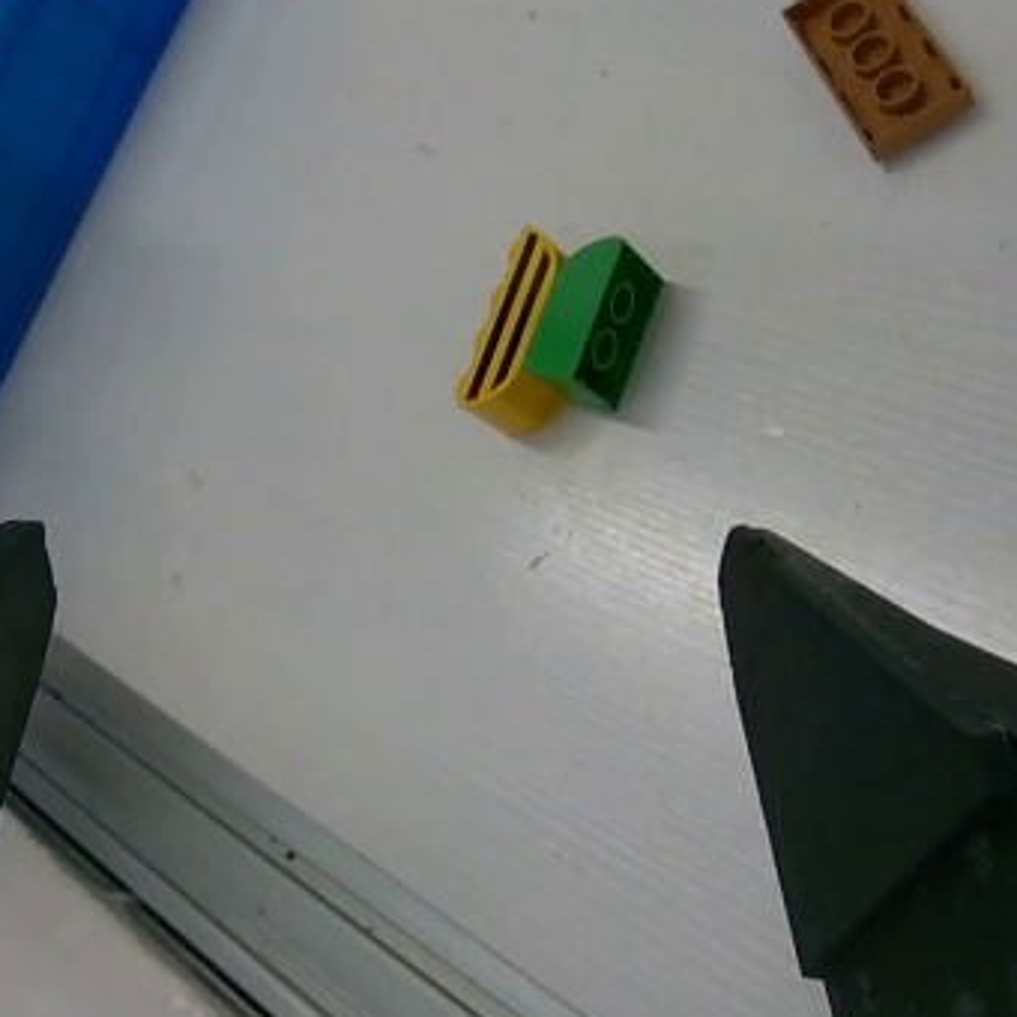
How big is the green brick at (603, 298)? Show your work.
Real size ≈ 4.9 cm
Opposite edges: (568, 396), (624, 244)
Size in the image = √((624 - 568)² + (396 - 244)²) = 162 px
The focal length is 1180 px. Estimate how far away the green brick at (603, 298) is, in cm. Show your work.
Distance from the camera = focal length · real size / size in the image = 1180 · 4.9 / 162 = 35.7 cm
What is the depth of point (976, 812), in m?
0.08
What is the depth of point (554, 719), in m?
0.35
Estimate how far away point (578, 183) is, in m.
0.41
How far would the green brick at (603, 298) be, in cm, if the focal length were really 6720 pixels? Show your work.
Distance from the camera = focal length · real size / size in the image = 6720 · 4.9 / 162 = 203.3 cm
